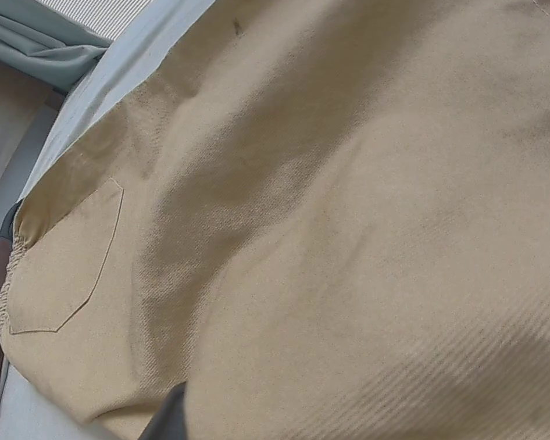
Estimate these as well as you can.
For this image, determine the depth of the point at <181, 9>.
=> It's roughly 43.4 cm from the lens.
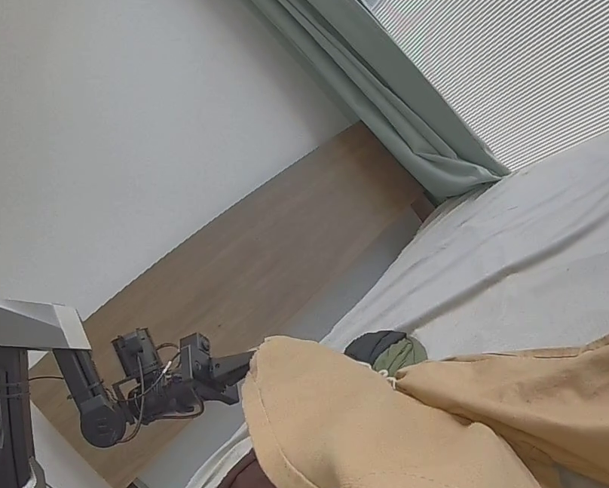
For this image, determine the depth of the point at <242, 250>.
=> It's roughly 120.4 cm from the lens.
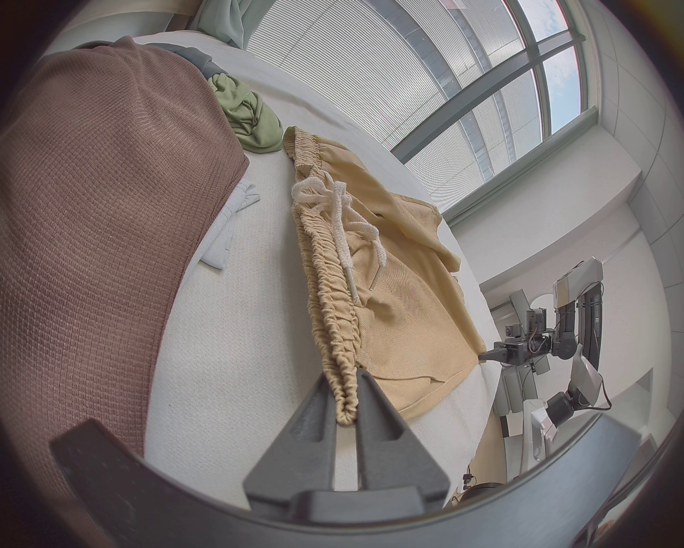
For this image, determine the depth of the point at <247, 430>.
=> It's roughly 6.7 cm from the lens.
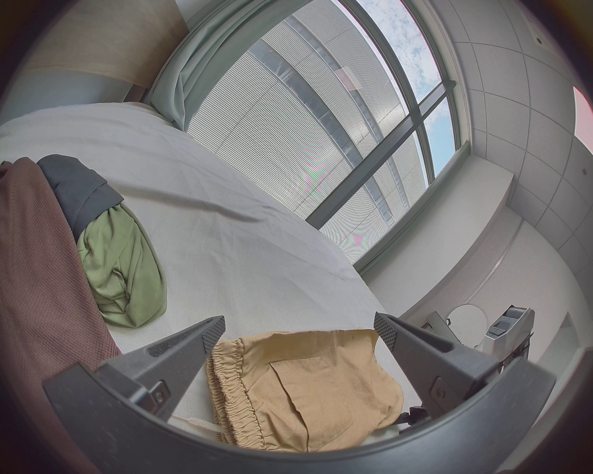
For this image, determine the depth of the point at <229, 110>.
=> It's roughly 76.7 cm from the lens.
